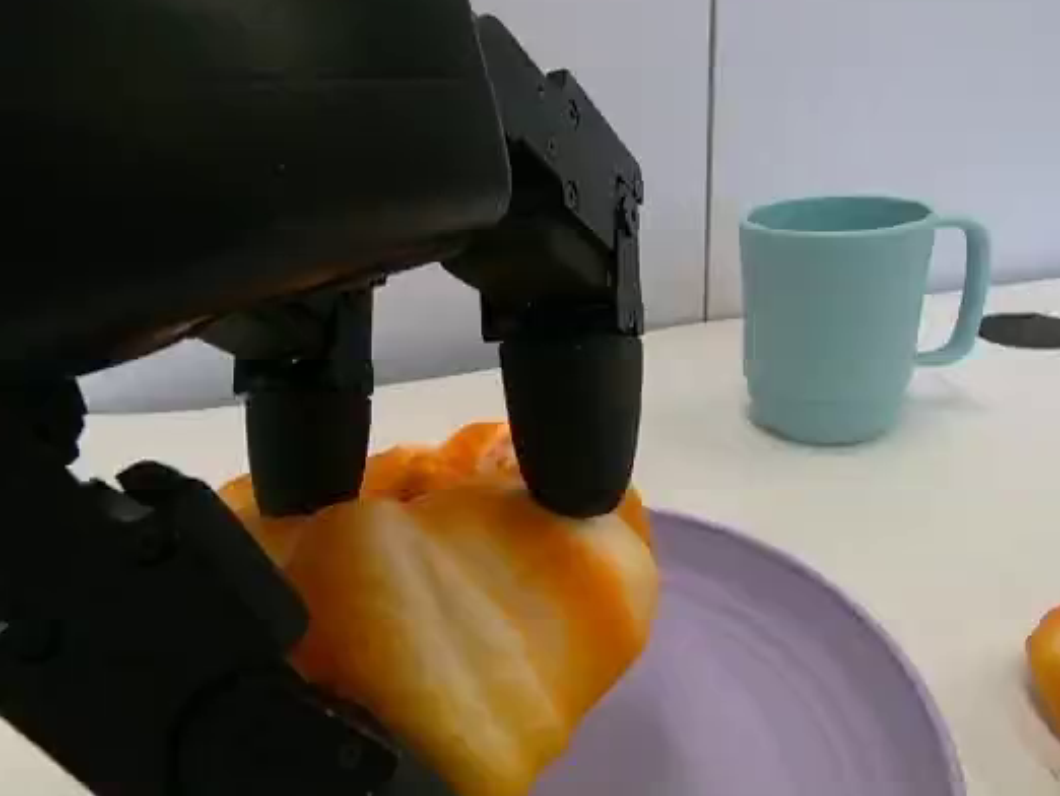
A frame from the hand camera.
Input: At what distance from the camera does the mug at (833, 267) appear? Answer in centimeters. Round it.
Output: 30 cm
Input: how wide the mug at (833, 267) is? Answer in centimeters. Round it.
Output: 10 cm
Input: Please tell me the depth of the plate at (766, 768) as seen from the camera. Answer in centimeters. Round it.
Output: 20 cm
